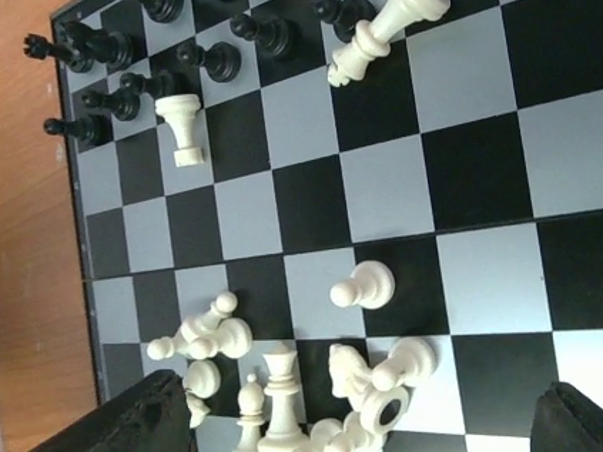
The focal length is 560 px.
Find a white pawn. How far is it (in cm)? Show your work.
Location: (367, 288)
Edges: (362, 263), (362, 307)
Span in pixels = 307 - 263 = 44 px
Real span: about 1.5 cm
Distance from the camera = focal length * real span / span in pixels = 560 * 1.5 / 44 = 19.1 cm
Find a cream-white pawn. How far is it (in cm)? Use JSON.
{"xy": [411, 362], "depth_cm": 17.4}
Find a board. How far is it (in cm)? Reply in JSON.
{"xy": [522, 160], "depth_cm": 16.2}
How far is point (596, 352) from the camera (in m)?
0.15
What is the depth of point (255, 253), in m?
0.22
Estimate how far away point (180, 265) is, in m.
0.24
